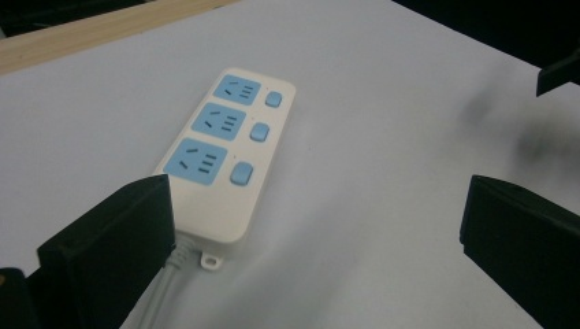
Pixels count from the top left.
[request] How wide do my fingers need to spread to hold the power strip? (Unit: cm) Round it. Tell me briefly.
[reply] The power strip is approximately 7cm in width.
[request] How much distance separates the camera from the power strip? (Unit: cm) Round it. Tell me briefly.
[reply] Relative to the camera, the power strip sits at a depth of 21cm.
